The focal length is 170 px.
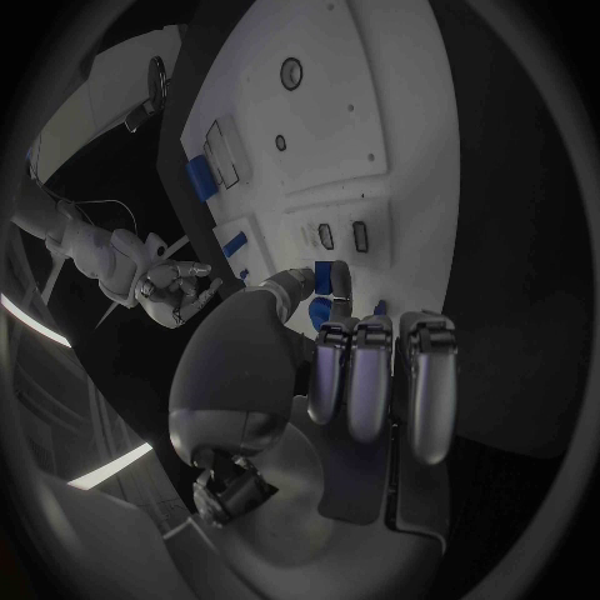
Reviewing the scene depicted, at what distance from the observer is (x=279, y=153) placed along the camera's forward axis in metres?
0.14

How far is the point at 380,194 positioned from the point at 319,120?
65 mm

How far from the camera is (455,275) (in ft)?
0.33

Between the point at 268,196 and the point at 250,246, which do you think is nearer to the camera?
the point at 268,196

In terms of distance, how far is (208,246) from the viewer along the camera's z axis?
1.552 ft

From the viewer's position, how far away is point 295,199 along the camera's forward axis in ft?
0.56

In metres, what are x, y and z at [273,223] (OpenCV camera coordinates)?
(-0.039, -0.082, 0.214)

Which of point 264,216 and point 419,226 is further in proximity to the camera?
point 264,216

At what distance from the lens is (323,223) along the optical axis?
0.513 ft

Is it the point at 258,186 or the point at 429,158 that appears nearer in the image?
the point at 429,158

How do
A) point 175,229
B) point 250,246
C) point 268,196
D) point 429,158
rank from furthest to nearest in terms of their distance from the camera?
point 175,229 > point 250,246 > point 268,196 > point 429,158

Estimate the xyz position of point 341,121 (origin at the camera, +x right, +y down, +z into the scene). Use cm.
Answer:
(2.7, -10.1, 9.3)

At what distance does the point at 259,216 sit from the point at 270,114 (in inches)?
4.67

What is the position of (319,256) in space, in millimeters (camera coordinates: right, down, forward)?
(18, -40, 187)

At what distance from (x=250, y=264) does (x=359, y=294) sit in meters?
0.20

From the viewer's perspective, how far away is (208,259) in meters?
0.55

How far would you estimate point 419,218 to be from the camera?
10.4 cm

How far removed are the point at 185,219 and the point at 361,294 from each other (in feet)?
2.00

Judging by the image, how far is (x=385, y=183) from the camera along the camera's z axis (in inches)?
4.20

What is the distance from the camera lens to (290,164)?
13.9 centimetres

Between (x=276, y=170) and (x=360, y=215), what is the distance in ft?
0.30

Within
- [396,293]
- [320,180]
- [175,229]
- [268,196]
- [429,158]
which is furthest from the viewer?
[175,229]

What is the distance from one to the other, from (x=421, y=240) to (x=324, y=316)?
147 millimetres
